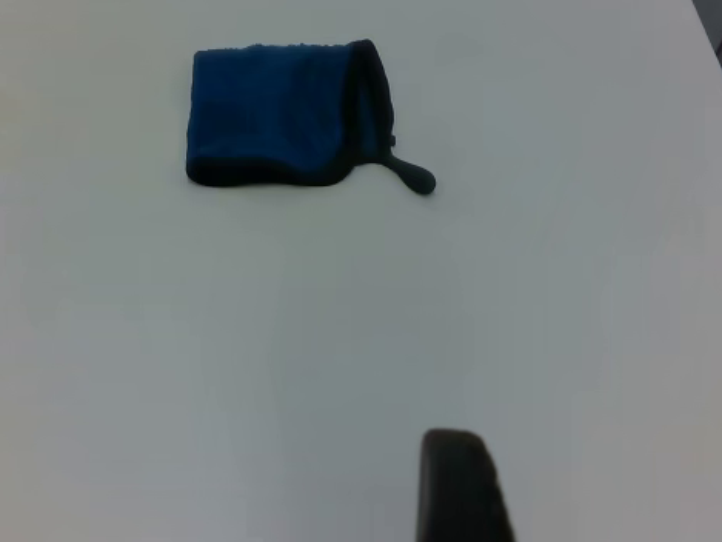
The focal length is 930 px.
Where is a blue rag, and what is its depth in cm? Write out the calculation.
Position in the image: (280, 114)
Edge pixels: (191, 109), (393, 116)
Size in the image = √((393 - 191)² + (116 - 109)²) = 202 px
Physical size ≈ 12.5 cm
Distance from the camera = focal length × physical size / size in the image = 930 × 12.5 / 202 = 57.5 cm
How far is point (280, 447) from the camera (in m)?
0.474
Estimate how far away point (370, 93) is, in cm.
58.4
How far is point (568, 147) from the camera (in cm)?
57.7
